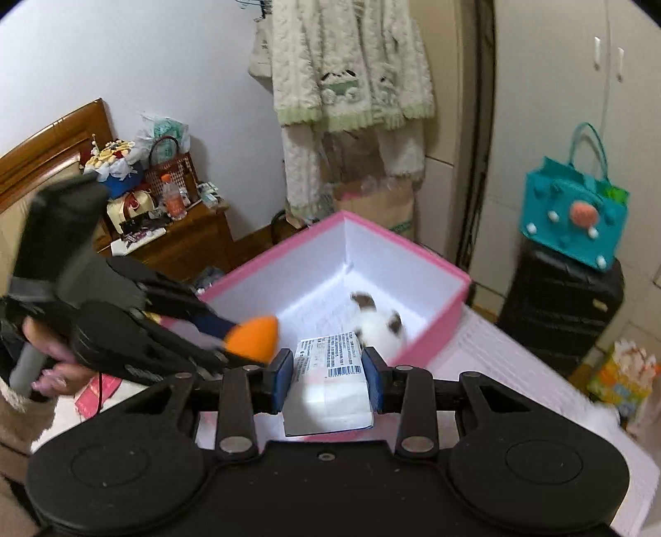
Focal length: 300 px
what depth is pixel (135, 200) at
I'd estimate 964 mm.
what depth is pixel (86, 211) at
I'd estimate 137 mm.
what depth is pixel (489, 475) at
I'd estimate 43 mm.
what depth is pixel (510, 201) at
I'd estimate 864 mm.
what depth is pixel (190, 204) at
I'd estimate 1050 mm.
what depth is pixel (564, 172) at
I'd estimate 617 mm.
